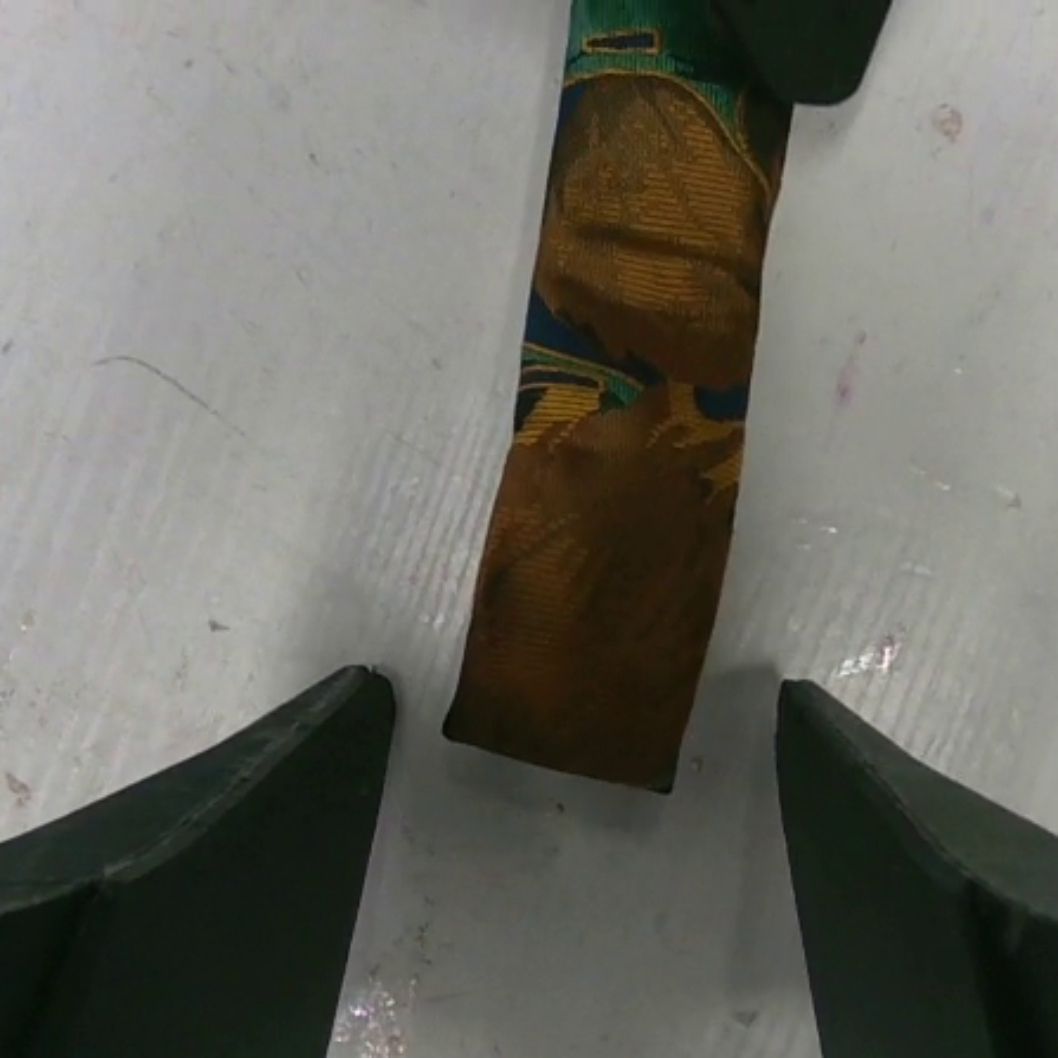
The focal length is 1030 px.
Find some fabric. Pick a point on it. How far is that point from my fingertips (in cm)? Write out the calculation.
Where the fingertips would meet: at (576, 697), depth ≈ 14.9 cm
Fabric: at (614, 510), depth ≈ 13.1 cm
Ahead = object depth - fingertip depth = 13.1 - 14.9 = -1.8 cm
Right of the fingertips ≈ 0.5 cm
Down from the fingertips ≈ -2.6 cm
Distance = sqrt(ahead^2 + right^2 + down^2) = sqrt((-1.8)^2 + 0.5^2 + (-2.6)^2) = 3.2 cm
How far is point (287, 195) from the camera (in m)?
0.15
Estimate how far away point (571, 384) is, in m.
0.14
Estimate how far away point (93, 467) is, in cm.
15.2
